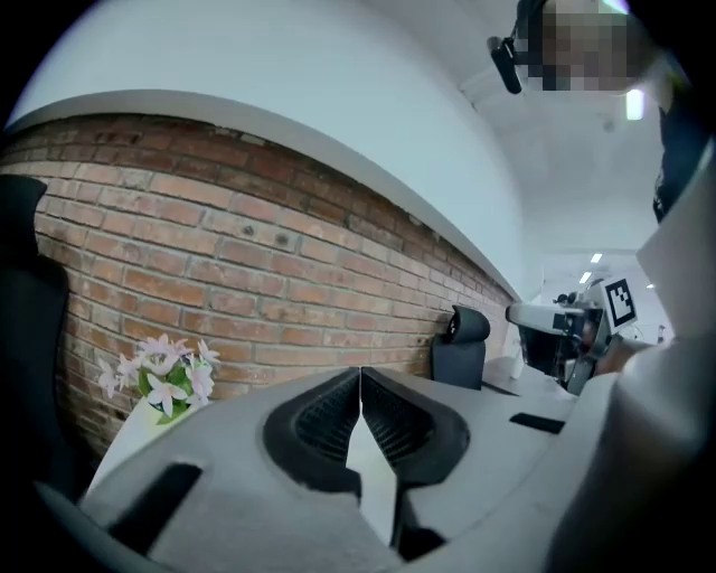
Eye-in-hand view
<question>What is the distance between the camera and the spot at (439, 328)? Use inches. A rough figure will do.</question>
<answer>Approximately 30 in</answer>
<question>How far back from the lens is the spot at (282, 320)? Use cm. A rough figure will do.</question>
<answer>Approximately 41 cm</answer>
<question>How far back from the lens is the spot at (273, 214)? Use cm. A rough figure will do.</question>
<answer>Approximately 39 cm</answer>
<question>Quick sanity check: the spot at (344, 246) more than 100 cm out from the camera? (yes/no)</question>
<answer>No</answer>
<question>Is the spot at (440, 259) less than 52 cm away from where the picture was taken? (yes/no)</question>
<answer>No</answer>
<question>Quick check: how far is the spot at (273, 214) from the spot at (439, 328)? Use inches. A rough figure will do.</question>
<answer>Approximately 33 in</answer>
